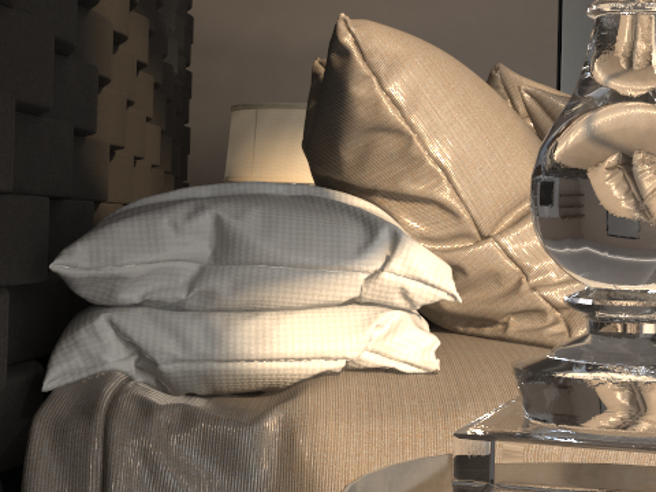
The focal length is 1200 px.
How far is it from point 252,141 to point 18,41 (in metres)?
2.13

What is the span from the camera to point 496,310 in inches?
63.3

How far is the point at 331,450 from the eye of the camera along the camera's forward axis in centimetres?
126

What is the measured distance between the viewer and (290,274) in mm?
1407

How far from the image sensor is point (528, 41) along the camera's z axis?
4.63 metres

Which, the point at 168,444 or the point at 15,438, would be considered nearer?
the point at 168,444

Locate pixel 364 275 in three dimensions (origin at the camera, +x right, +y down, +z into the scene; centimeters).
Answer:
(4, 3, 141)

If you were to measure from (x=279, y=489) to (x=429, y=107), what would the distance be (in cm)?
57

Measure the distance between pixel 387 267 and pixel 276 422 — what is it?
237mm

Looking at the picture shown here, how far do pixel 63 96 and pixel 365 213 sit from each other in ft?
1.67

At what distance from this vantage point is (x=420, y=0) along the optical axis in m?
4.61

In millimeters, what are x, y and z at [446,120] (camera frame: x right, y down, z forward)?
(158, -167, 1596)

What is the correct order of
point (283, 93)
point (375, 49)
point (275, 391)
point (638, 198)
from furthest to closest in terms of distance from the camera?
1. point (283, 93)
2. point (375, 49)
3. point (275, 391)
4. point (638, 198)

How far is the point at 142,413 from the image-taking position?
50.4 inches

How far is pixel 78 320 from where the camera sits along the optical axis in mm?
1420

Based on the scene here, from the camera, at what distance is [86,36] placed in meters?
1.92

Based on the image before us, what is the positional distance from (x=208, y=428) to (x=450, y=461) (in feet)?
1.48

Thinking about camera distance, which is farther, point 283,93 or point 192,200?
point 283,93

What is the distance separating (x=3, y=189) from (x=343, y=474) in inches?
17.3

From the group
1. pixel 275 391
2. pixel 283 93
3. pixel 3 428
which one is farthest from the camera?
pixel 283 93

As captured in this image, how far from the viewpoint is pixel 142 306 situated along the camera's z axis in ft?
4.71

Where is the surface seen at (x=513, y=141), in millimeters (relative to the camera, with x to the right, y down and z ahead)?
(257, -145, 1652)

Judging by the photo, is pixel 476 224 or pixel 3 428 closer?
pixel 3 428
